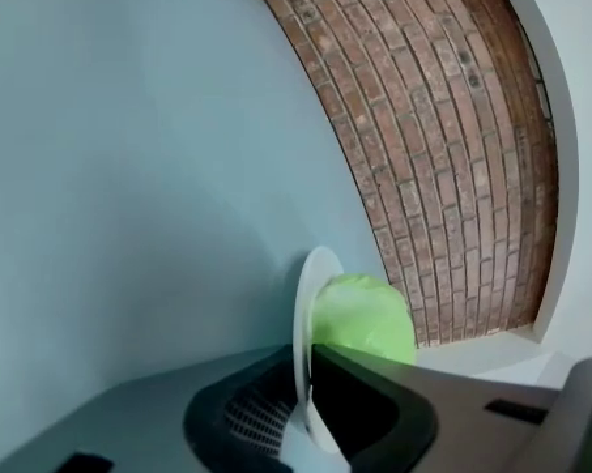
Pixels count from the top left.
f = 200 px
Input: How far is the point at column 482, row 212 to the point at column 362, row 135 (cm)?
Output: Approx. 44.5 centimeters.
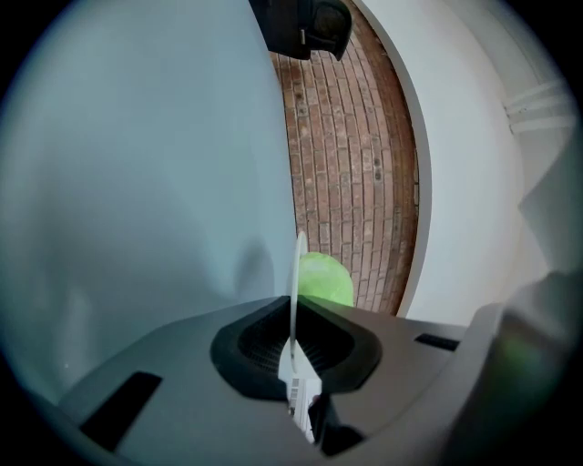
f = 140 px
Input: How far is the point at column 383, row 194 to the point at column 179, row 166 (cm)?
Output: Approx. 75.9 centimeters.
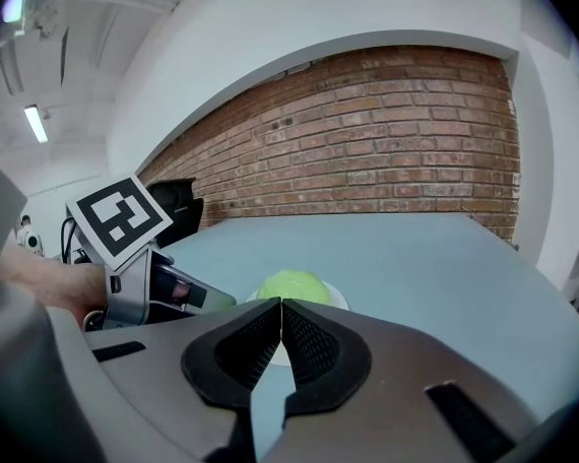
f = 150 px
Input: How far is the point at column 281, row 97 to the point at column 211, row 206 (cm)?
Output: Approx. 78.8 centimeters.
